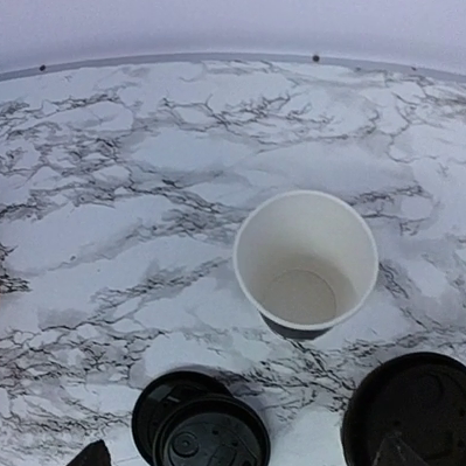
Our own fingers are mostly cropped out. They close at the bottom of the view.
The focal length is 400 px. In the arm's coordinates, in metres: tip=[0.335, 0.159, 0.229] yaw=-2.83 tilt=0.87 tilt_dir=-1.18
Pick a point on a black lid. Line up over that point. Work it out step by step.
Black lid: at (210, 447)
Where the gripper would land: (265, 439)
Gap right in the image: about -0.039 m
Gap up in the image: about -0.006 m
Image right, in the arm's axes = (cos(yaw), sin(yaw)) = (cos(-2.83), sin(-2.83)) = (-0.952, -0.307)
Image up, in the arm's axes = (-sin(yaw), cos(yaw)) = (0.307, -0.952)
Move = gap right * image right + gap up * image up = -0.039 * (-0.952, -0.307) + (-0.006) * (0.307, -0.952) = (0.035, 0.018) m
Goal = tip + move = (0.335, 0.159) + (0.035, 0.018) = (0.370, 0.177) m
Length of the move = sqrt(0.035^2 + 0.018^2) = 0.039 m
Lined up already (within 0.02 m)? 0.039 >= 0.02, so no
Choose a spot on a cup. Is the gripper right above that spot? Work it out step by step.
Cup: at (304, 249)
Where the gripper would land: (265, 439)
Gap right in the image: about 0.035 m
Gap up in the image: about 0.140 m
Image right, in the arm's axes = (cos(yaw), sin(yaw)) = (cos(-2.83), sin(-2.83)) = (-0.952, -0.307)
Image up, in the arm's axes = (-sin(yaw), cos(yaw)) = (0.307, -0.952)
Move = gap right * image right + gap up * image up = 0.035 * (-0.952, -0.307) + 0.140 * (0.307, -0.952) = (0.010, -0.144) m
Goal = tip + move = (0.335, 0.159) + (0.010, -0.144) = (0.345, 0.015) m
Length of the move = sqrt(0.010^2 + (-0.144)^2) = 0.144 m
Lined up (within 0.02 m)? 0.144 >= 0.02, so no
